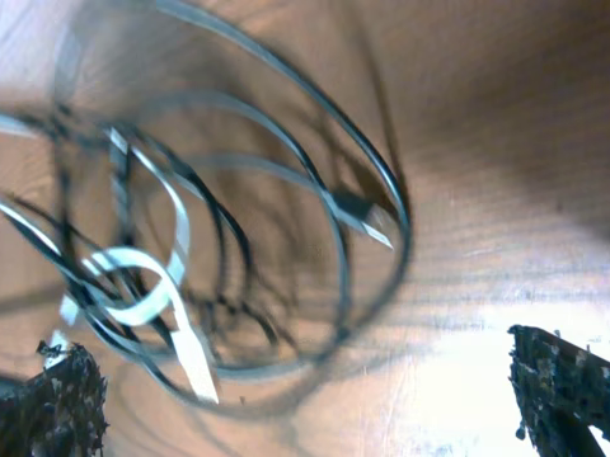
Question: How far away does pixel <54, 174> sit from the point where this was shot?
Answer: ~435 millimeters

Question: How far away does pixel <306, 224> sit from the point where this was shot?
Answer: ~214 millimeters

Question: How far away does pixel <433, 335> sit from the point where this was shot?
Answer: ~173 millimeters

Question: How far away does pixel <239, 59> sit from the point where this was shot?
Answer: ~240 millimeters

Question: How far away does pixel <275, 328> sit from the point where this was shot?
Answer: ~232 millimeters

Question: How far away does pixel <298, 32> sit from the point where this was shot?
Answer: ~211 millimeters

